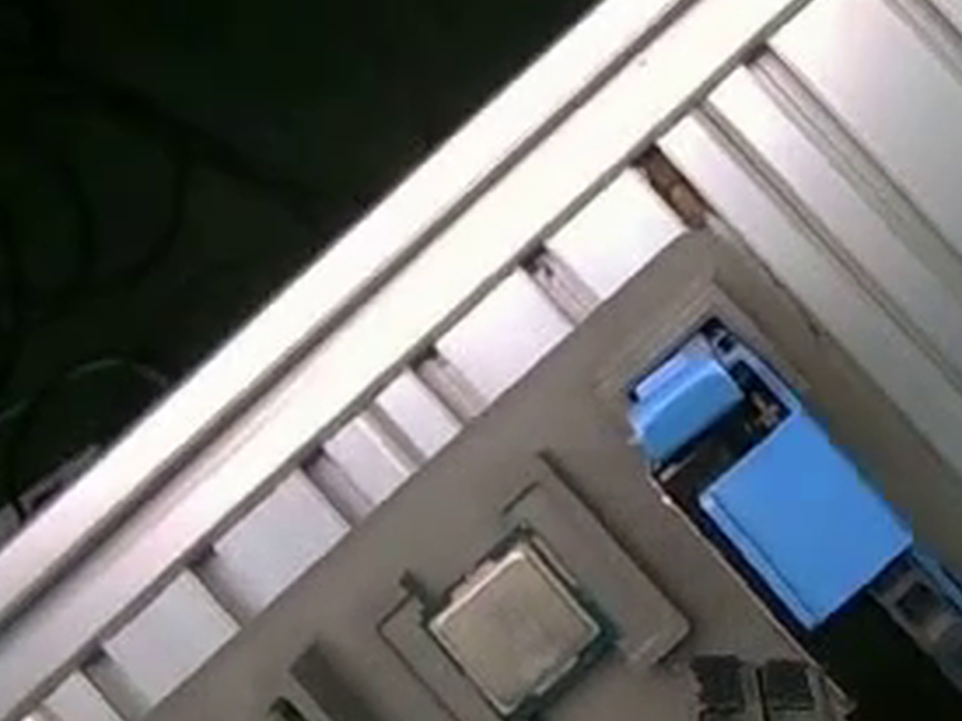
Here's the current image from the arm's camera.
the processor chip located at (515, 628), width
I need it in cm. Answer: 3.4 cm wide.
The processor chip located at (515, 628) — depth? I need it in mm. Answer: It's roughly 343 mm from the lens.
